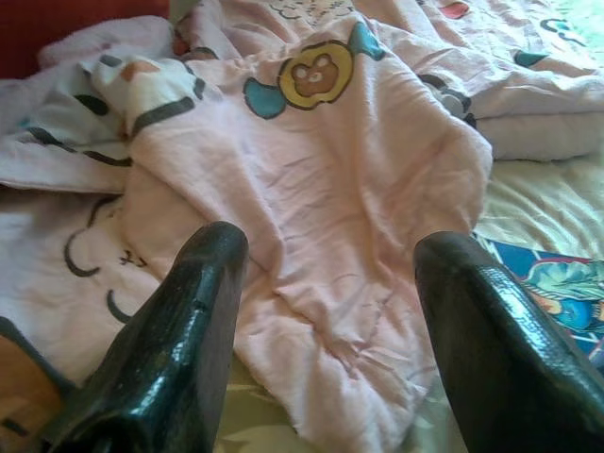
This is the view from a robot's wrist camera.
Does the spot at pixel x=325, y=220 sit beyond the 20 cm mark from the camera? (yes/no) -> yes
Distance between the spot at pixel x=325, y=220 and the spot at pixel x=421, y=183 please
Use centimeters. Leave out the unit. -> 7.8
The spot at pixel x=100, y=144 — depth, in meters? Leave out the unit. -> 0.302
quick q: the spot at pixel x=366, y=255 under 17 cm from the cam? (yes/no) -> no
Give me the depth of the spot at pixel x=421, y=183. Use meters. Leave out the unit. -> 0.286
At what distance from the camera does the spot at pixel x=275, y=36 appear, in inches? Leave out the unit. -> 20.5
